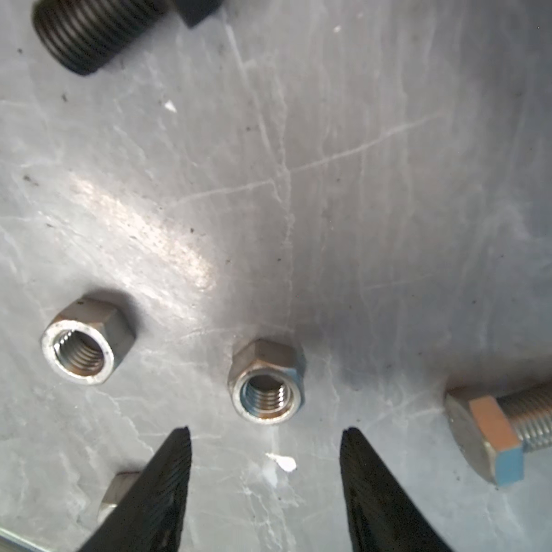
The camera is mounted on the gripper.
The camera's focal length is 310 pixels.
For a viewer looking at a mirror reflection of this photo, which item sits on the left-hand side, the silver nut at x=267, y=384 or the hex-head bolt at x=541, y=420?
the hex-head bolt
A point one quarter of the way from the silver nut at x=267, y=384 toward the hex-head bolt at x=541, y=420 lies on which side of the silver nut at x=267, y=384, right or left?
right
